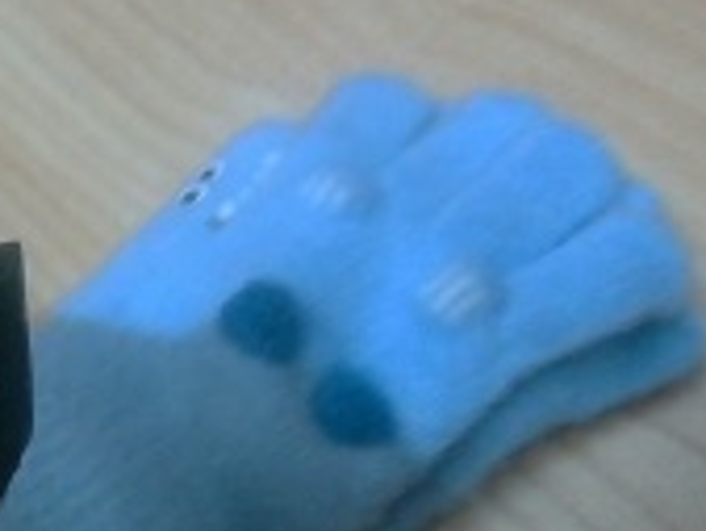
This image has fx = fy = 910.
Is the separation between the spot at (344, 382) and the camera under 81 millimetres? Yes or no? no
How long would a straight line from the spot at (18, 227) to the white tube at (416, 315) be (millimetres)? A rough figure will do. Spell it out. not in this picture
Along the viewing direction, how far away is the blue gloves at (365, 386) (millimetres)? A rough figure will do. Spell it out. one hundred forty-two millimetres
